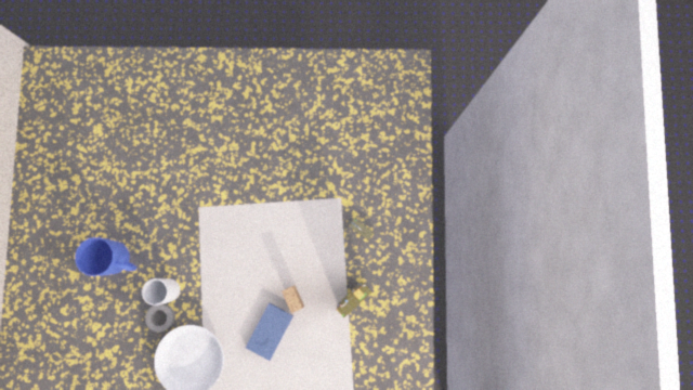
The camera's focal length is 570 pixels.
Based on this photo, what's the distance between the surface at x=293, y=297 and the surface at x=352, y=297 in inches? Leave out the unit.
5.8
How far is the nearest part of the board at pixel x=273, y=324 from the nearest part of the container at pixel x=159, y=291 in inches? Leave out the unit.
6.7
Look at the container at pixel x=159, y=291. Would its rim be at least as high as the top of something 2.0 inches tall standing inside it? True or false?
True
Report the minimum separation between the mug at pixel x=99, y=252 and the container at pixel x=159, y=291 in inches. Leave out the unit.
1.7
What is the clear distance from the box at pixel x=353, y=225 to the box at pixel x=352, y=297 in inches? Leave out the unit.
3.3
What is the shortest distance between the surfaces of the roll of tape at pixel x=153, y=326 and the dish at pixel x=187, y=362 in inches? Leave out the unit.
0.6
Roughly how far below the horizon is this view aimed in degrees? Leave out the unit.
83
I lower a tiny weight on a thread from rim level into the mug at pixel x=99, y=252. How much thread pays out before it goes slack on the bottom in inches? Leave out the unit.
3.1
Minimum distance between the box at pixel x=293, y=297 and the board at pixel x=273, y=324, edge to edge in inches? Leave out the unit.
0.3
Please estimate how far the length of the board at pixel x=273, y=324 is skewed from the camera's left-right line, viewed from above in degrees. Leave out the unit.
62
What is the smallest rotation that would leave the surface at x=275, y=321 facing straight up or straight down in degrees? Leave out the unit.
0
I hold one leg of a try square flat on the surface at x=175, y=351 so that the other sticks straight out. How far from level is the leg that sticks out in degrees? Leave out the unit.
89
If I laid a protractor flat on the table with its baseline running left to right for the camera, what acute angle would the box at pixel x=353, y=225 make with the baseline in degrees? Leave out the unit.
35
